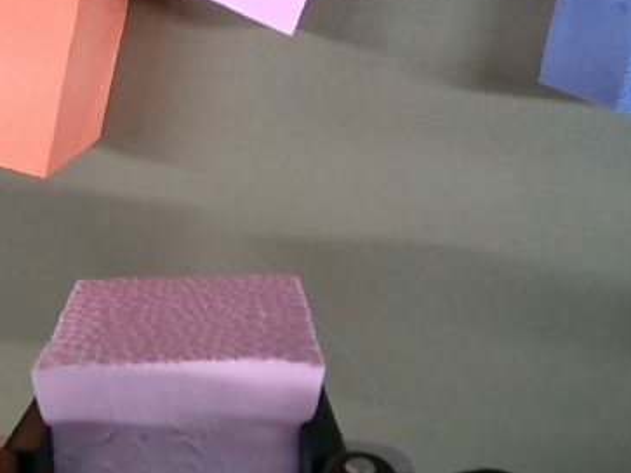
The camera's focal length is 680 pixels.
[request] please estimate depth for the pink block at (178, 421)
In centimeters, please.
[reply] 13.1 centimetres
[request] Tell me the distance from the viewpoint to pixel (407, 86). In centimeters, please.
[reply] 24.8 centimetres
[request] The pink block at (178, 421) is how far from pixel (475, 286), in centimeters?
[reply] 17.1 centimetres
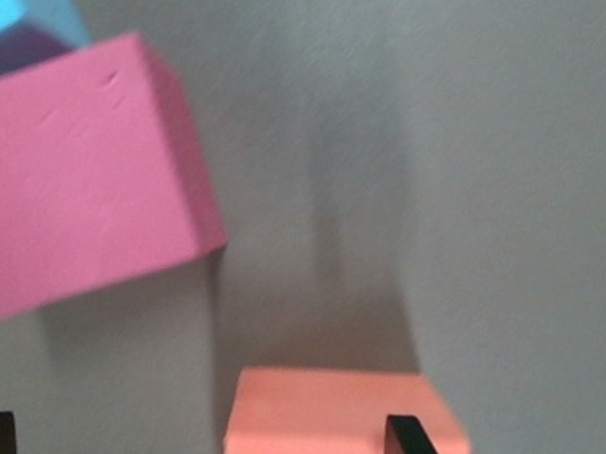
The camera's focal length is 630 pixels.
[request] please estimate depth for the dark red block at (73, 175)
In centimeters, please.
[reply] 15.5 centimetres
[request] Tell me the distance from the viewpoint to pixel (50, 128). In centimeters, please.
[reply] 15.4 centimetres
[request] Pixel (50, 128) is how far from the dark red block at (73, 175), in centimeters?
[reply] 1.3 centimetres
